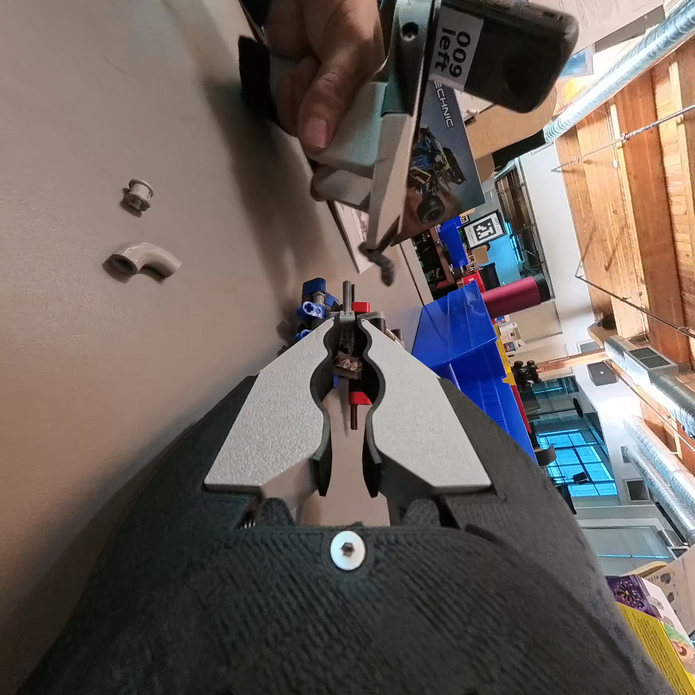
- Is point x=350, y=100 set back farther from the camera than point x=579, y=655?
(A) Yes
(B) No
- A
- Depth of point x=484, y=178 from the viewer?
(A) 151.1 cm
(B) 299.2 cm
(C) 212.6 cm
(D) 107.4 cm
- A
- Looking at this photo, is point x=169, y=194 or point x=61, y=510 farther from where the picture was taken?
(A) point x=61, y=510
(B) point x=169, y=194
- B
- Okay, point x=323, y=372 versus point x=661, y=282: which one's closer to the camera?
(A) point x=323, y=372
(B) point x=661, y=282
- A
- What's the length of the vector from point x=323, y=372 to point x=661, y=282?
(A) 359.5 cm
(B) 630.4 cm
- B
- Between point x=579, y=655 and point x=484, y=178, how far is it?
(A) 301.0 cm
(B) 486.5 cm
(C) 186.2 cm
- C
